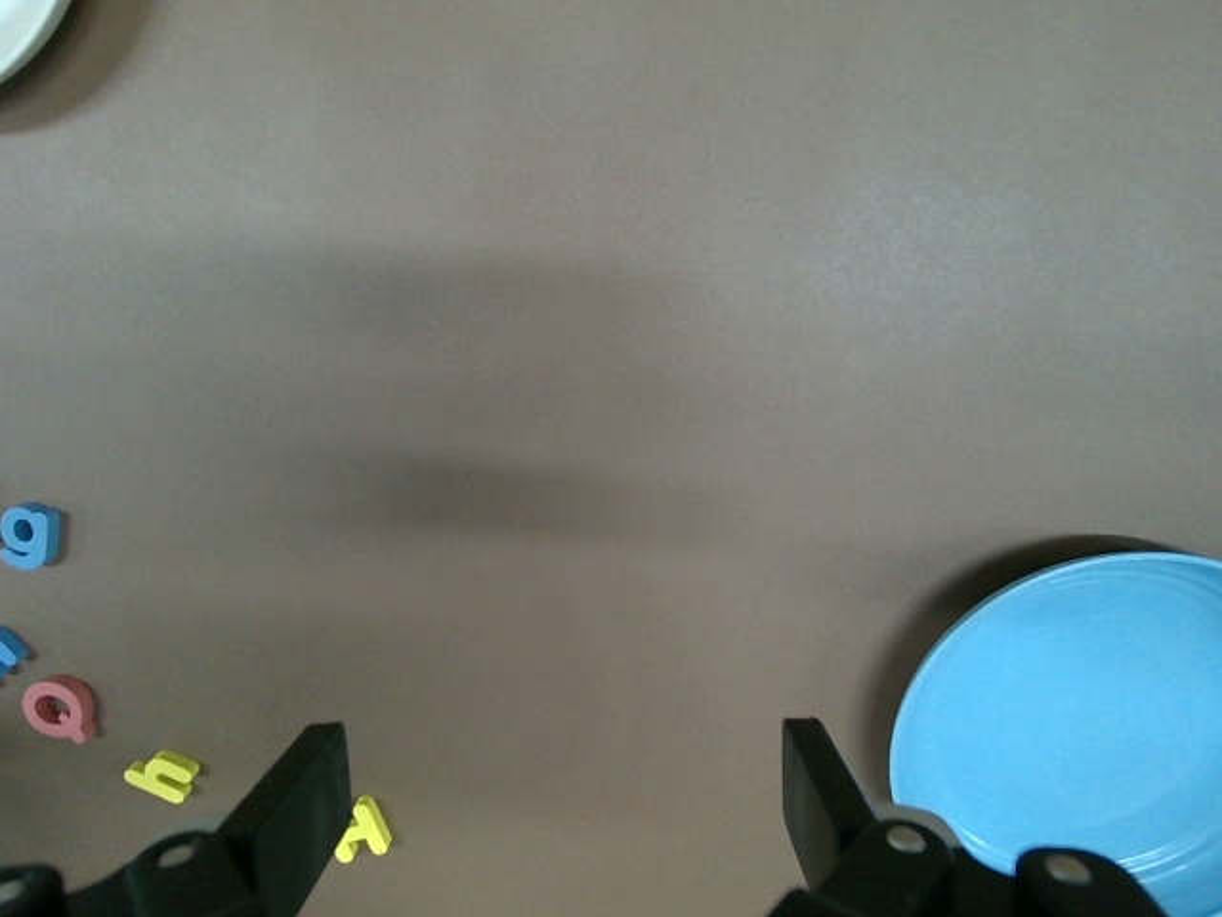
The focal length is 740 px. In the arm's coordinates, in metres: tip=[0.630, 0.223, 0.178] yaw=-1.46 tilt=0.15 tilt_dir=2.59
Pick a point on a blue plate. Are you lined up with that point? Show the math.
Blue plate: at (1058, 725)
Going straight down, the gripper lands at: (624, 500)
Error right in the image ≈ 0.205 m
Error up in the image ≈ -0.106 m
Image right, in the arm's axes = (cos(yaw), sin(yaw)) = (cos(-1.46), sin(-1.46)) = (0.111, -0.994)
Image up, in the arm's axes = (-sin(yaw), cos(yaw)) = (0.994, 0.111)
Move = error right · image right + error up · image up = 0.205 · (0.111, -0.994) + (-0.106) · (0.994, 0.111) = (-0.083, -0.216) m
Target = tip + move = (0.630, 0.223) + (-0.083, -0.216) = (0.547, 0.007) m
Length of the move = √((-0.083)² + (-0.216)²) = 0.231 m
Lined up (within 0.02 m)? 0.231 ≥ 0.02, so no
